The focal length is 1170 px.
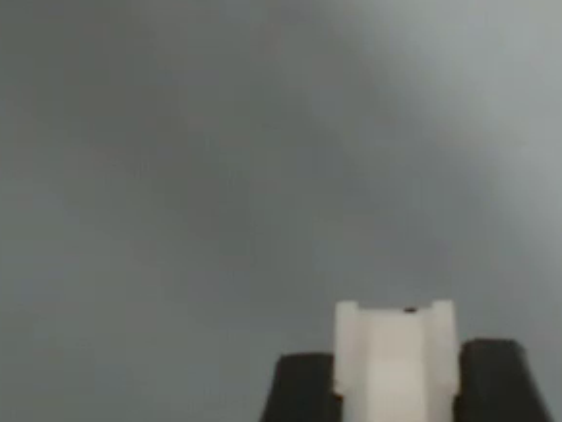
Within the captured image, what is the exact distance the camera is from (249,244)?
22.8cm

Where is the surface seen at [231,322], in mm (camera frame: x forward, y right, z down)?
(234, -10, 22)

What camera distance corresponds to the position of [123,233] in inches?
8.94

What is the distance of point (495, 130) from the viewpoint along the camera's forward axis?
218 mm

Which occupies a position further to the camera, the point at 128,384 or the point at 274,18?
the point at 128,384

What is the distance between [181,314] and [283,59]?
0.182 feet

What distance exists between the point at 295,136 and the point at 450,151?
29 millimetres

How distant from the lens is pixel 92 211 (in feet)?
0.740

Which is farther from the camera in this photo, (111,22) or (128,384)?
(128,384)

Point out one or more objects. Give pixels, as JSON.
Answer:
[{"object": "white terminal", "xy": [396, 395]}]

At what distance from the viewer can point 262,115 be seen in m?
0.218

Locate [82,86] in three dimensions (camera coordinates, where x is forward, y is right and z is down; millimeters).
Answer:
(216, -36, -23)

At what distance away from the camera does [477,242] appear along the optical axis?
227mm

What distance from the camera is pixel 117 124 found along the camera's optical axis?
0.719ft

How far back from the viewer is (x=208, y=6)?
210mm

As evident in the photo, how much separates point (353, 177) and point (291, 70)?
0.024 meters
